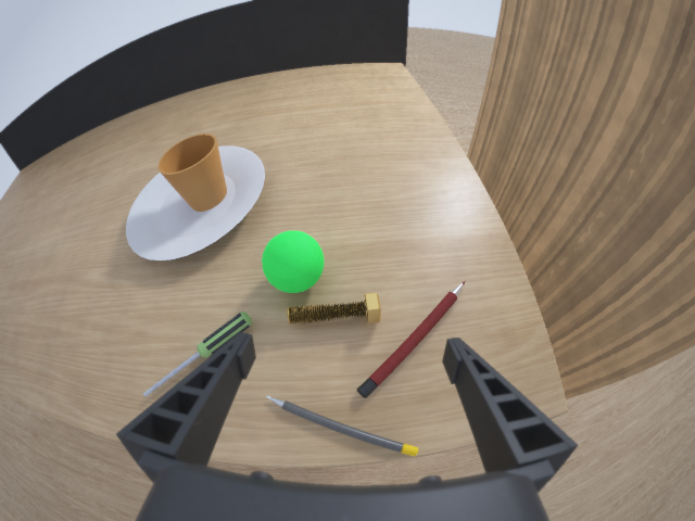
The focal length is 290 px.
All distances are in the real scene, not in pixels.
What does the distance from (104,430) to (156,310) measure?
0.150 meters

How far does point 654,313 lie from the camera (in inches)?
10.28

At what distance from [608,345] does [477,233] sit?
1.253ft

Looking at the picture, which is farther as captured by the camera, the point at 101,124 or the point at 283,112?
the point at 101,124

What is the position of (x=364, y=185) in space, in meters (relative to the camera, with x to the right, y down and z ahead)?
(0.021, -0.094, 0.354)

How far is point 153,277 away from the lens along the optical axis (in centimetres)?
29.1

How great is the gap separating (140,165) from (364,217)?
17.32 inches

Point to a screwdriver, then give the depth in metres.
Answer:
[210,345], 0.231 metres

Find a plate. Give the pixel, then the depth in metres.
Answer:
(184, 226), 0.327 metres

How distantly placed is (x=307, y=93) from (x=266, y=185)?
28.6 centimetres

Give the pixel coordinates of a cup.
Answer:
[199, 177]

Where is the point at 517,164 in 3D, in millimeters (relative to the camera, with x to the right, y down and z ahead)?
(435, -246, 630)

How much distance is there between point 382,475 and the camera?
2.114 ft

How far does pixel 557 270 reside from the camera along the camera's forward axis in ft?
1.717

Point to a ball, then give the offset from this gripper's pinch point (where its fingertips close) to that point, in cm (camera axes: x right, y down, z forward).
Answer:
[292,262], offset (-4.5, -3.8, 11.1)

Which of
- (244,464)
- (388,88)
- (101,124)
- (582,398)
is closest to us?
(244,464)

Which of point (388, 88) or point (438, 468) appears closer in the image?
point (388, 88)

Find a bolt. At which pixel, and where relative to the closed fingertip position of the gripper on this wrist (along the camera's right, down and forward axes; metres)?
(338, 310), offset (-0.009, 0.004, 0.122)

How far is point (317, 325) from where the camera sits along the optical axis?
256mm

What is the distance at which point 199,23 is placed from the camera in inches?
18.33

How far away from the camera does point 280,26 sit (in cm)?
51.8

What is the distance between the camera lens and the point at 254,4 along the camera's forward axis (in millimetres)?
459

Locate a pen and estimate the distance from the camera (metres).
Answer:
[345,428], 0.199 metres
